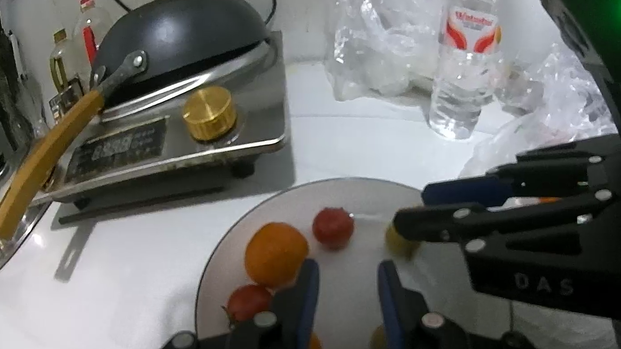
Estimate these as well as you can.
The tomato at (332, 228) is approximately 0.027 m in width.
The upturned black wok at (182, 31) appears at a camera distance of 0.234 m.
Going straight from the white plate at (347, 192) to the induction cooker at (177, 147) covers 0.134 m.
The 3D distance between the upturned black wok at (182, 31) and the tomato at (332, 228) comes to 0.289 m.
